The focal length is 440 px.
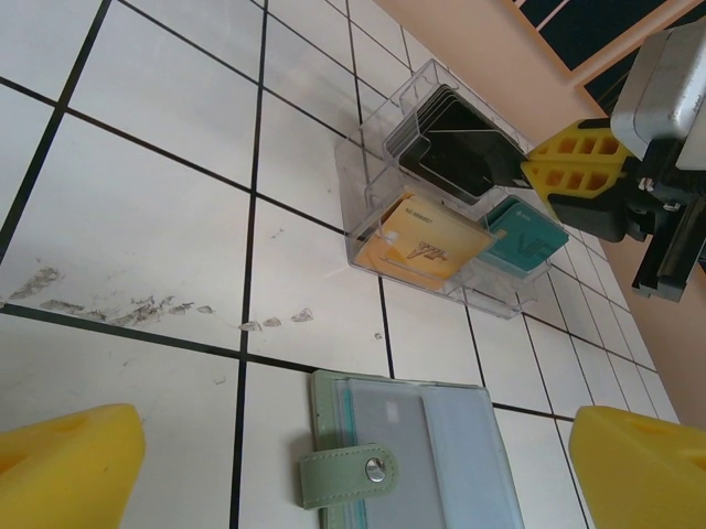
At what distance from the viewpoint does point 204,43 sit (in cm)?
28.6

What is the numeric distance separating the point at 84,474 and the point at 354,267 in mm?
219

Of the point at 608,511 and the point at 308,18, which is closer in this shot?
the point at 608,511

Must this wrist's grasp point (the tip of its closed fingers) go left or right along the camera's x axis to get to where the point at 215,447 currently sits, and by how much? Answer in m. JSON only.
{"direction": "left", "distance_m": 0.056}

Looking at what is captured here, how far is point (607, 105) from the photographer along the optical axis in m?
0.754

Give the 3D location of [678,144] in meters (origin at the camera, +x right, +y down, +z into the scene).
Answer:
(0.116, -0.043, 0.152)

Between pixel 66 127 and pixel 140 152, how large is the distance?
0.032 meters

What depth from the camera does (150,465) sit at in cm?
15.7

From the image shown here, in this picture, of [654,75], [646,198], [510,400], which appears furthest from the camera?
[510,400]

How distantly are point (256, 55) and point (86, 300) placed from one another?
0.230m

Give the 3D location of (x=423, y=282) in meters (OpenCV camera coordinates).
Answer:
(0.054, 0.012, 0.325)

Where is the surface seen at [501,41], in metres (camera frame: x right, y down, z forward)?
(0.222, -0.333, 0.637)

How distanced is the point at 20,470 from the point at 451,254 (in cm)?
27.9

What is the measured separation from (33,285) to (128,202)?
5.7cm

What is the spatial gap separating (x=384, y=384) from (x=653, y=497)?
0.181m

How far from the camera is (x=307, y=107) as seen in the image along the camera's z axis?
33.5cm

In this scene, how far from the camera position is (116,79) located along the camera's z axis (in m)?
0.224

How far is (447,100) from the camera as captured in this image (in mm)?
264

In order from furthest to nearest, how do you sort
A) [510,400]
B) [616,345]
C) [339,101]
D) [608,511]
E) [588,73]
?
1. [588,73]
2. [616,345]
3. [339,101]
4. [510,400]
5. [608,511]

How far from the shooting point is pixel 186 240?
0.210 meters

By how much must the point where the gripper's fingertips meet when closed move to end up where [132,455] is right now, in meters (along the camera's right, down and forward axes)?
(-0.048, 0.006, -0.002)

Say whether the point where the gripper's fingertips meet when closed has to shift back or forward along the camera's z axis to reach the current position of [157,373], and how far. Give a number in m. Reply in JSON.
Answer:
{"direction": "forward", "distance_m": 0.079}

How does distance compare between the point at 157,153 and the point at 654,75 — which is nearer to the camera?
the point at 654,75

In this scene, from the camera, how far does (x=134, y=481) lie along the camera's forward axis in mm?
93

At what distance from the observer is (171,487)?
15.8 cm

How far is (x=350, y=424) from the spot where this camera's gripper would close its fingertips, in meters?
0.132

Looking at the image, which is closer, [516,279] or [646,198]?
[646,198]
